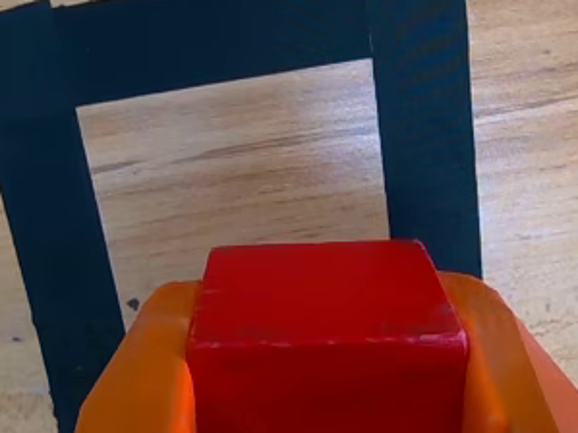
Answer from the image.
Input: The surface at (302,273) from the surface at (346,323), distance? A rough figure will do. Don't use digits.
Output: two centimetres
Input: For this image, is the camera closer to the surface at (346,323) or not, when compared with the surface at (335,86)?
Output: yes
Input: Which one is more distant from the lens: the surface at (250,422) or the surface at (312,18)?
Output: the surface at (312,18)
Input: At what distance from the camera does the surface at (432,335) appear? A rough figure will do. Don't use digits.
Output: eleven centimetres
